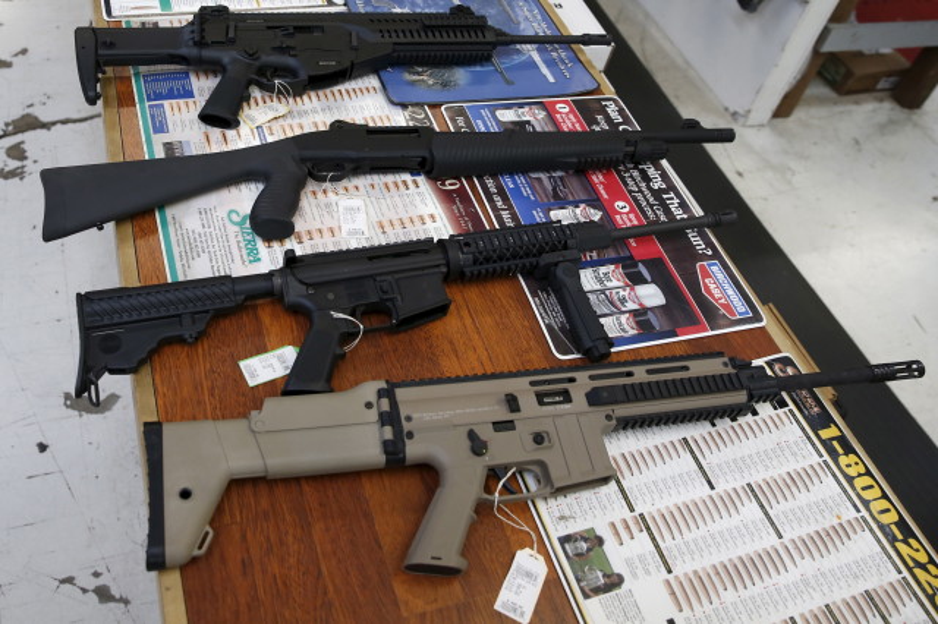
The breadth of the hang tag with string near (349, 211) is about 4cm.
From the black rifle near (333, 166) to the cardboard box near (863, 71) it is 152cm.
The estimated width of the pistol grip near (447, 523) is 5cm.
